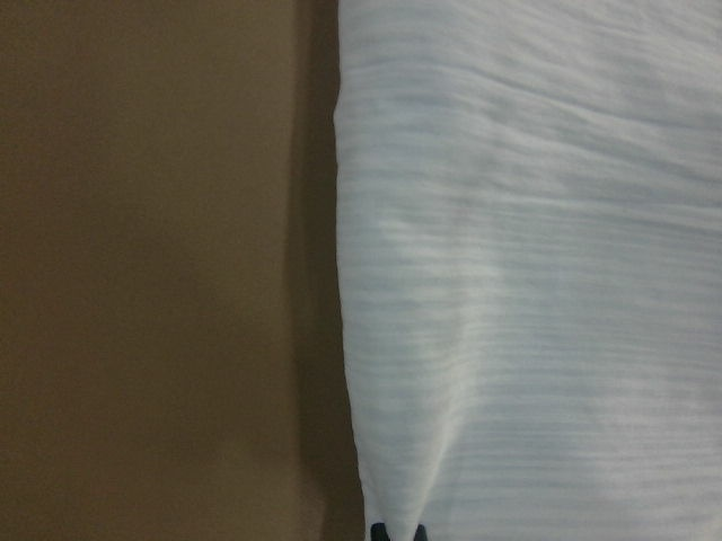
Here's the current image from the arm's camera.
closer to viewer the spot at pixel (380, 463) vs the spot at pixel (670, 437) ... spot at pixel (380, 463)
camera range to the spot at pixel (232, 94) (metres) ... 0.145
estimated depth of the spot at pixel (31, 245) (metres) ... 0.134
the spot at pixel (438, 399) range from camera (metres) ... 0.151
